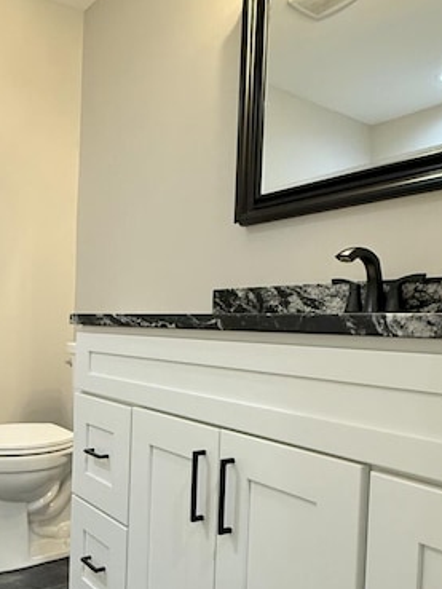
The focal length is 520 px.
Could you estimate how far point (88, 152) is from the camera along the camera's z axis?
242 cm

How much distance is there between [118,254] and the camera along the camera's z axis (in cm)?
217

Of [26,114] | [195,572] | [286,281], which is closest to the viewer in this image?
[195,572]

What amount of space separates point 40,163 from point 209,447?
1.88m

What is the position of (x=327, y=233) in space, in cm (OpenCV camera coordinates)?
(26, -15, 146)

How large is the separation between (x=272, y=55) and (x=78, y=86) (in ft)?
4.06

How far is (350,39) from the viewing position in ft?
4.83

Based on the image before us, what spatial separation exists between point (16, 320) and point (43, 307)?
5.7 inches

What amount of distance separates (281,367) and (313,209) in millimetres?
730

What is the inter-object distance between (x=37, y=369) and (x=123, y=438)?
1.36 m

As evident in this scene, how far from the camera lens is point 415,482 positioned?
2.15ft

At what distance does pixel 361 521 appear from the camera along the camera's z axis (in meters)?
0.69

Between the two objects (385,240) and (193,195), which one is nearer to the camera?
(385,240)

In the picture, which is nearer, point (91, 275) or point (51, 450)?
point (51, 450)

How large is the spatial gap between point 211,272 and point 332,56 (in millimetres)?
674

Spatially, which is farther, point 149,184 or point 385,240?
point 149,184

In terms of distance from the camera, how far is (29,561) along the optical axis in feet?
5.37

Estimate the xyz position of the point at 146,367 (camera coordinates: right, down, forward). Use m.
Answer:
(-0.16, 0.16, 1.09)

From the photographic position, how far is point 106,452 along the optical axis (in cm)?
117

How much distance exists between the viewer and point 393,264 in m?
1.31

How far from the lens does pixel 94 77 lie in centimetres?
241

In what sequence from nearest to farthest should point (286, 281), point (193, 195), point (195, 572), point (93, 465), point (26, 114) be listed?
point (195, 572), point (93, 465), point (286, 281), point (193, 195), point (26, 114)

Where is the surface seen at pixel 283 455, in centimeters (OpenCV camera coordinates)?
(9, 25, 80)
